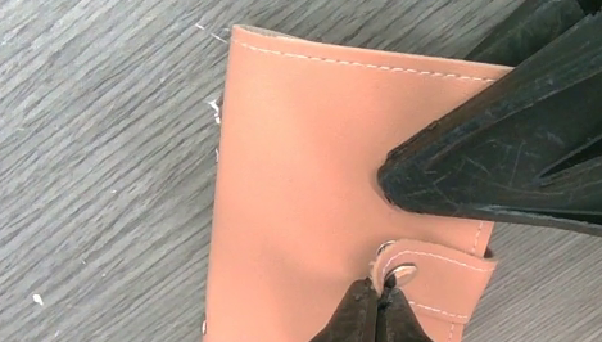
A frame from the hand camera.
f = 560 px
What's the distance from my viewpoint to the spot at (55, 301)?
About 6.9 inches

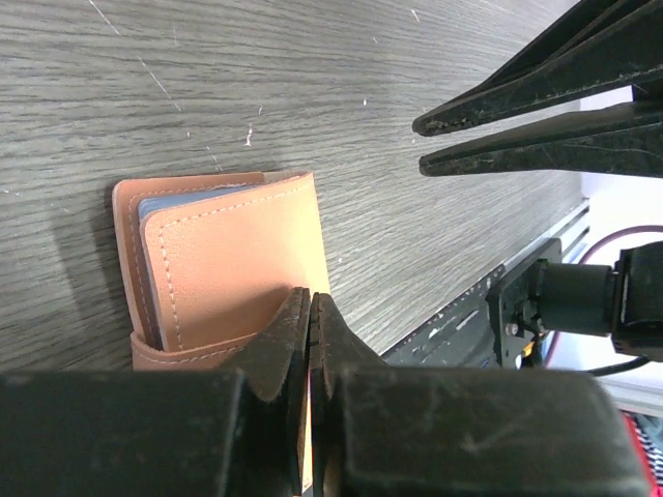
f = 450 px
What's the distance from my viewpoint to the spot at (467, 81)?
About 12.2 inches

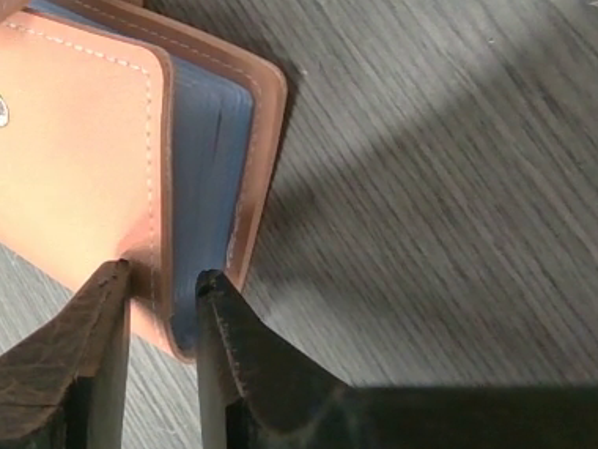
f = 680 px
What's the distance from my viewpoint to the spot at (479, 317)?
About 5.2 inches

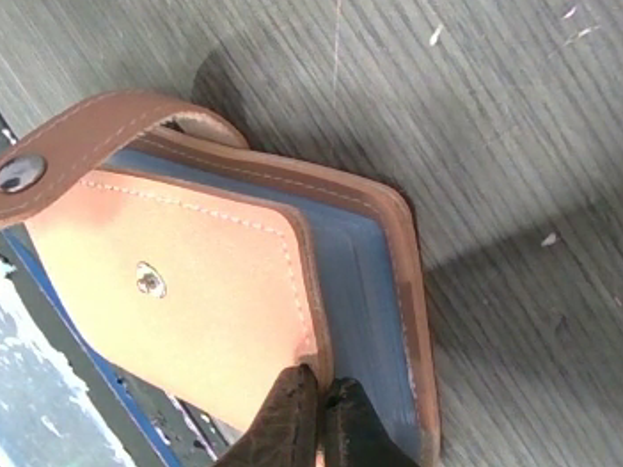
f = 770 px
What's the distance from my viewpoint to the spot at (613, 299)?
About 4.4 inches

